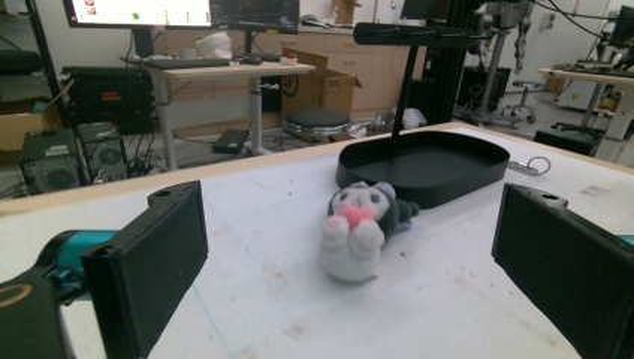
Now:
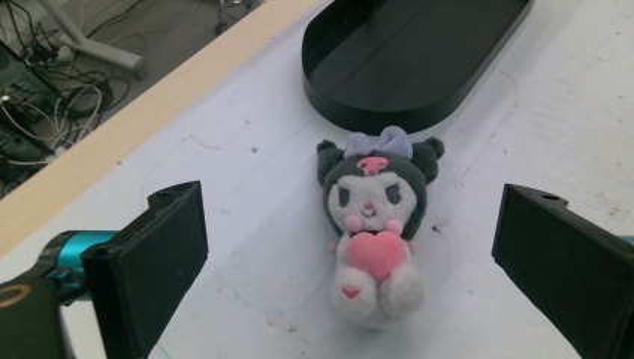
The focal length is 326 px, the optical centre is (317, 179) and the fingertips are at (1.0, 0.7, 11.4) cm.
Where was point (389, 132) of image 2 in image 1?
[382, 184]
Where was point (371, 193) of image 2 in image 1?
[361, 194]
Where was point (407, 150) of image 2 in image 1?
[391, 192]
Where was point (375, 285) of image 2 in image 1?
[349, 226]
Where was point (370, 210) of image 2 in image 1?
[357, 202]
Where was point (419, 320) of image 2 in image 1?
[375, 294]
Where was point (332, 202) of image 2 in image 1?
[335, 200]
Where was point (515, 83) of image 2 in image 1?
[481, 206]
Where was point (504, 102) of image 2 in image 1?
[471, 212]
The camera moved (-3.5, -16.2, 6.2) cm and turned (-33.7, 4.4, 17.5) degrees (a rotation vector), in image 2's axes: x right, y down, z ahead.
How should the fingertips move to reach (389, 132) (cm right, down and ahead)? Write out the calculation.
In image 1: (382, 184)
Lens distortion: small
With the camera's turn undone = (382, 184) rotated by (33.7, -4.4, -17.5) degrees = (331, -48)
Disparity in y = -48 − 132 = -180 px
Pixels from centre = -48 − 179 = -227 px
Depth = (focal length × move down − pixels from centre × move ahead) ÷ disparity = (326 × (-16.2) − (-227) × 6.2) ÷ (-180) = (-5281.2 − (-1407.4)) ÷ (-180) = -3873.8 ÷ (-180) = 21.5 cm
Right of the camera = (x − centre x) × depth ÷ focal length = (389 − 317) × 21.5 ÷ 326 = 4.7 cm
Down from the camera = (y − centre y) × depth ÷ focal length = (132 − 179) × 21.5 ÷ 326 = -3.1 cm
Offset = (right, down, depth) − fingertips = (4.7, -3.1, 21.5) − (1.0, 0.7, 11.4) = (3.7, -3.8, 10.1) cm
Between the fingers? no
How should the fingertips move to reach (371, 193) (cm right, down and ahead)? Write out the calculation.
In image 1: (361, 194)
Lens distortion: small
With the camera's turn undone = (361, 194) rotated by (33.7, -4.4, -17.5) degrees = (310, -27)
Disparity in y = -27 − 193 = -220 px
Pixels from centre = -27 − 179 = -206 px
Depth = (focal length × move down − pixels from centre × move ahead) ÷ disparity = (326 × (-16.2) − (-206) × 6.2) ÷ (-220) = (-5281.2 − (-1277.2)) ÷ (-220) = -4004 ÷ (-220) = 18.2 cm
Right of the camera = (x − centre x) × depth ÷ focal length = (371 − 317) × 18.2 ÷ 326 = 3.0 cm
Down from the camera = (y − centre y) × depth ÷ focal length = (193 − 179) × 18.2 ÷ 326 = 0.8 cm
Offset = (right, down, depth) − fingertips = (3.0, 0.8, 18.2) − (1.0, 0.7, 11.4) = (2.0, 0.1, 6.8) cm
Between the fingers? no
